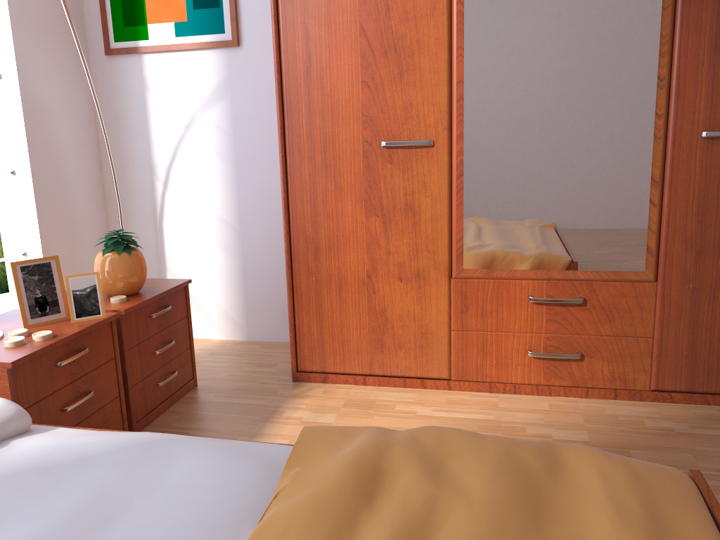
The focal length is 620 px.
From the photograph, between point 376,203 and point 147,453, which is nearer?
point 147,453

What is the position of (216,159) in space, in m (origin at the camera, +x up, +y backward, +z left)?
(0.50, -2.82, 0.65)

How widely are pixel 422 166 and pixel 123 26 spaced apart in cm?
158

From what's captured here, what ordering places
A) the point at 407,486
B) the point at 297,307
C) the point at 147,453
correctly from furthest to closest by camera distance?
the point at 297,307
the point at 147,453
the point at 407,486

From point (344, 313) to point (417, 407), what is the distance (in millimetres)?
440

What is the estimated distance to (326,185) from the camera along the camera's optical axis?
2.26 meters

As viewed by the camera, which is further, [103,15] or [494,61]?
[103,15]

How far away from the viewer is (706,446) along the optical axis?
1.85m

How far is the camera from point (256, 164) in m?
2.78

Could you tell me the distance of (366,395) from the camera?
2294mm

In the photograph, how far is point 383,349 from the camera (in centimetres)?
234

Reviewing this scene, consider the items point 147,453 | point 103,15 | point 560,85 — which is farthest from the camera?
point 103,15

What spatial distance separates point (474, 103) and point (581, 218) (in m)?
0.52

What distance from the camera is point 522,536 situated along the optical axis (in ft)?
3.06

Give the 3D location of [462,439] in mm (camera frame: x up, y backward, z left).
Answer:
(-331, -1219, -200)

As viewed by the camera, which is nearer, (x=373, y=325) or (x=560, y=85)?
(x=560, y=85)

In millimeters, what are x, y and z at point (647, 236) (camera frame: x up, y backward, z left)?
(110, -2052, -945)

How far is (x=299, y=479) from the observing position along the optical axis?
1.10 m

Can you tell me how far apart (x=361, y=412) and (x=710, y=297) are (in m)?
1.22

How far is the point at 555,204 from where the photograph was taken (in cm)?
209

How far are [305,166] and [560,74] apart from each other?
92 cm

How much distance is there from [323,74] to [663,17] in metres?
1.09

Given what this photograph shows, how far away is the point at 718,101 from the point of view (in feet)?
6.32
